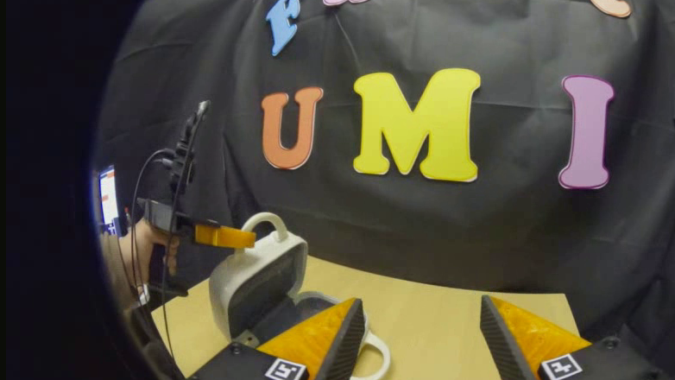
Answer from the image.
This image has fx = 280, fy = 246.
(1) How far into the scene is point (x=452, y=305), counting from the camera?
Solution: 638 mm
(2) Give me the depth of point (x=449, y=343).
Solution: 497 mm
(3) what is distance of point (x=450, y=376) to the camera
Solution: 396 mm
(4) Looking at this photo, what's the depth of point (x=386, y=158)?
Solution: 755 mm
